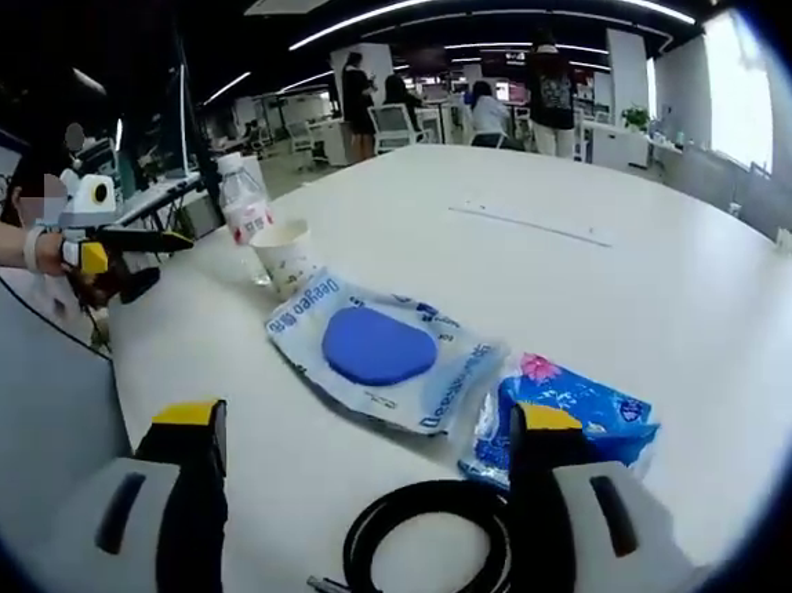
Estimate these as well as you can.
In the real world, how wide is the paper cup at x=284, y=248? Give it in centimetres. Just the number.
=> 5.8
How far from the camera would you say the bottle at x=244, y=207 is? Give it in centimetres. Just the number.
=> 32.5
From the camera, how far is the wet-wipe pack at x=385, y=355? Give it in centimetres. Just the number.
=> 23.6
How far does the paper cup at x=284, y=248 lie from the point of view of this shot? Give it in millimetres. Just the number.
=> 292
